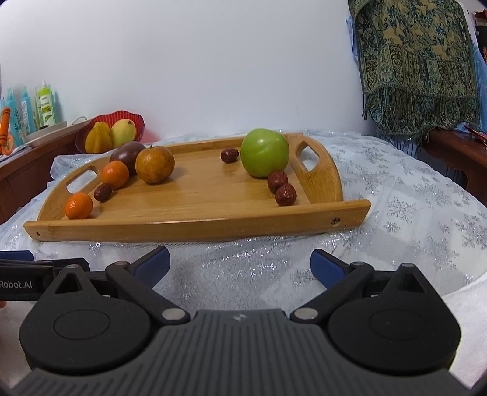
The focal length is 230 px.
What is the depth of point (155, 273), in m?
0.110
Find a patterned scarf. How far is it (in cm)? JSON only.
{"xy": [403, 73], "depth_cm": 46.8}
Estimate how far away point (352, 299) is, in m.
0.067
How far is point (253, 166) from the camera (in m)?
0.257
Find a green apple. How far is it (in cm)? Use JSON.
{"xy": [264, 151], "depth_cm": 24.6}
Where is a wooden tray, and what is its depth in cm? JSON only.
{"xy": [208, 199], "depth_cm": 23.8}
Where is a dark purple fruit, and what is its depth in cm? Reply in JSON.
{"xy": [127, 153], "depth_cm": 31.3}
